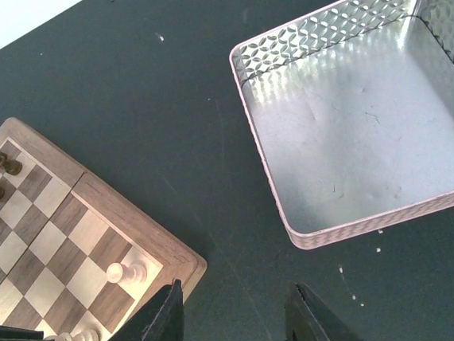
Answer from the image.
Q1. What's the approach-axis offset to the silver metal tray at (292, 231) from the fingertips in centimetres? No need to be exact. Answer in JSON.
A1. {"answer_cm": 10}

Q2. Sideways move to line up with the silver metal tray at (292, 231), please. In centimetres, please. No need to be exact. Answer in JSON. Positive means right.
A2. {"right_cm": 4}

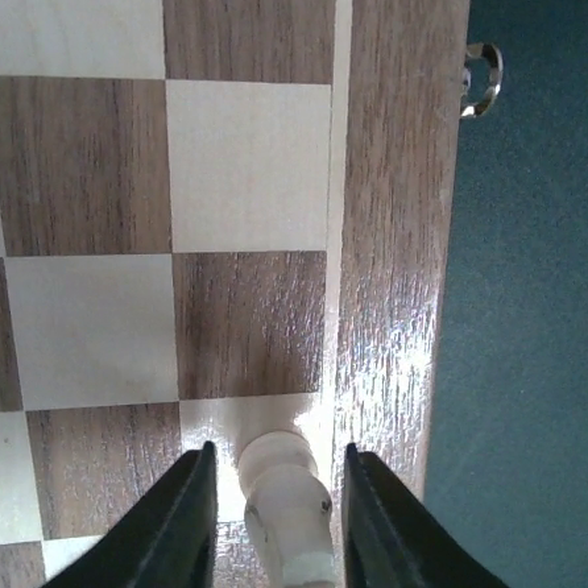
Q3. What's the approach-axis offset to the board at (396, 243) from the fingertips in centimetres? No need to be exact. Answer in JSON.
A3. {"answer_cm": 3}

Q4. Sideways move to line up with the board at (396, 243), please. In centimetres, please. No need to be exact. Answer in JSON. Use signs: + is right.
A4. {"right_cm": 2}

